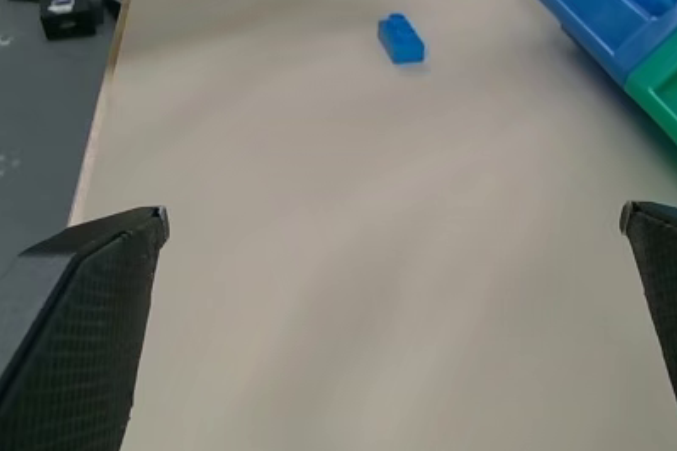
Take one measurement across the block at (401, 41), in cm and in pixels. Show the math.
Actual span ≈ 2.9 cm
Opposite edges: (387, 15), (415, 66)
Span in pixels = √((415 − 387)² + (66 − 15)²) = 58 px
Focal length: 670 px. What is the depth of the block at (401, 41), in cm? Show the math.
Depth = focal length × actual span / span in pixels = 670 × 2.9 / 58 = 33.5 cm
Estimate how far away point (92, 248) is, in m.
0.078
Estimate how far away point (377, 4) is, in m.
0.380
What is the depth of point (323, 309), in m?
0.206
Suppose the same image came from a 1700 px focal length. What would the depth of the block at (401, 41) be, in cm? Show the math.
Depth = focal length × actual span / span in pixels = 1700 × 2.9 / 58 = 85.0 cm
